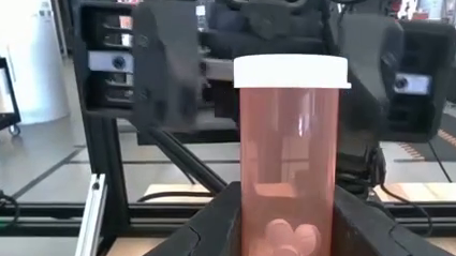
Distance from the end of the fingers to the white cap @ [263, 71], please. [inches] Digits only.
1.8
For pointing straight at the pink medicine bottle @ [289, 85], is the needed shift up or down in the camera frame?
up
